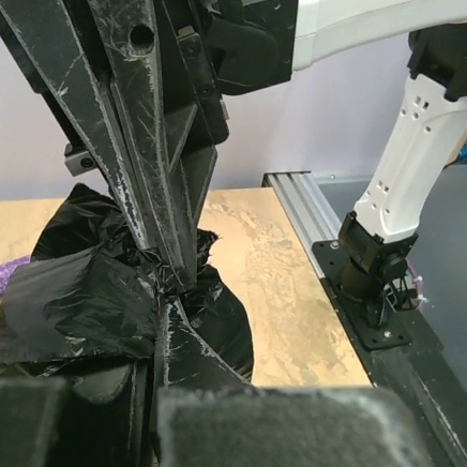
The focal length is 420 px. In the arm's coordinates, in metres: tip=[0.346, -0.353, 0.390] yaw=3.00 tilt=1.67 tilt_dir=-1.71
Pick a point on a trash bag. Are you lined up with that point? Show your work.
Trash bag: pixel (80, 303)
Going straight down, the gripper lands at: (158, 298)
Error right in the image ≈ -0.019 m
Error up in the image ≈ -0.027 m
Image right, in the arm's axes = (cos(yaw), sin(yaw)) = (cos(3.00), sin(3.00)) = (-0.990, 0.141)
Image up, in the arm's axes = (-sin(yaw), cos(yaw)) = (-0.141, -0.990)
Move = error right × image right + error up × image up = -0.019 × (-0.990, 0.141) + (-0.027) × (-0.141, -0.990) = (0.023, 0.024) m
New position = tip + move = (0.346, -0.353) + (0.023, 0.024) = (0.369, -0.329) m
Distance to move = √(0.023² + 0.024²) = 0.033 m
Lined up (within 0.02 m)? 0.033 ≥ 0.02, so no
